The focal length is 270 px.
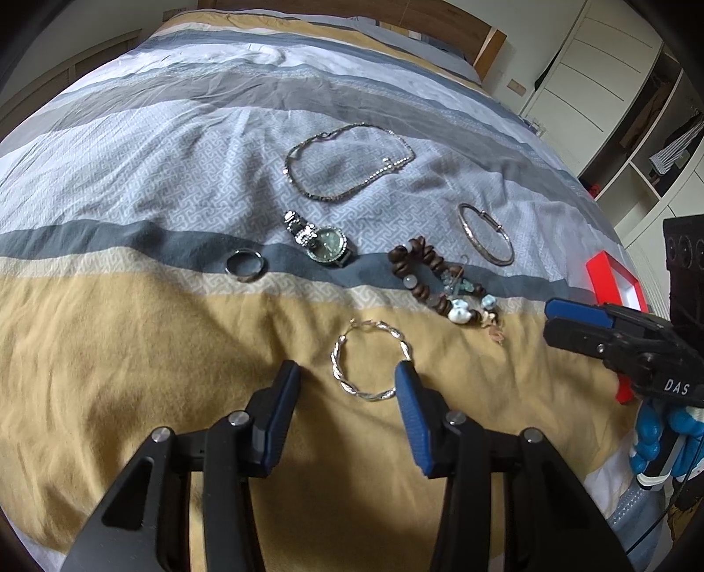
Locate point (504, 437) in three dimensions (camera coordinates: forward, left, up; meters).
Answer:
(0.070, -0.051, -0.047)

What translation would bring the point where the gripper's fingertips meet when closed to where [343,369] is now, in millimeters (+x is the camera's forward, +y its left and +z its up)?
(-10, 2, 2)

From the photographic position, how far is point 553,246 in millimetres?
261

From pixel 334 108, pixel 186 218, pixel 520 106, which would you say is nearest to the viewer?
pixel 186 218

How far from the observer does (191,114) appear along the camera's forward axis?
179mm

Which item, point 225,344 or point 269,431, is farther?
point 225,344

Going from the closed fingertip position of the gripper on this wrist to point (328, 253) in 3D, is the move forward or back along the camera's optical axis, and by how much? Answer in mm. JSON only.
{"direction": "forward", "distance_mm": 22}

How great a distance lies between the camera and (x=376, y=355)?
0.421 feet

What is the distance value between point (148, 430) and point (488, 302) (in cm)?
19.8

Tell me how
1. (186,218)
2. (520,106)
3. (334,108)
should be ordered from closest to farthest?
(186,218)
(334,108)
(520,106)

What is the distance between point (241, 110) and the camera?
20.5 cm

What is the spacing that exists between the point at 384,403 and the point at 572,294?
26.1 cm

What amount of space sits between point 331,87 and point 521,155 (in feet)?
1.285

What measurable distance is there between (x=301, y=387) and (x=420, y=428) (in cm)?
5.4

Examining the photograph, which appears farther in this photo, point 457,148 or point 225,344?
point 457,148

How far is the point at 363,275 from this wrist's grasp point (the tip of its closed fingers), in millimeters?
52

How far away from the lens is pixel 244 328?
112 millimetres

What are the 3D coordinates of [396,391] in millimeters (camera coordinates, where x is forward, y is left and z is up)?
(113, -21, -42)

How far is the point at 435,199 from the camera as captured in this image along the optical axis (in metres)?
0.210

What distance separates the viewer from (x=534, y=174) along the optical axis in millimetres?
377

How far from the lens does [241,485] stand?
51 millimetres

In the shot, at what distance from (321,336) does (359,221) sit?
83 mm

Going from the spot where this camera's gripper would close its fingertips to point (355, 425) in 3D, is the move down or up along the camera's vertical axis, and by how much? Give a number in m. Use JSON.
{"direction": "down", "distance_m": 0.020}

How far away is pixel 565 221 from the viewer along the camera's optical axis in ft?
1.037

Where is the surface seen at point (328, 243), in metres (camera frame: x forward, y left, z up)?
(0.156, 0.012, 0.031)

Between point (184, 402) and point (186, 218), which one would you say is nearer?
point (184, 402)

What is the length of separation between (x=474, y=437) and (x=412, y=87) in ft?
2.130
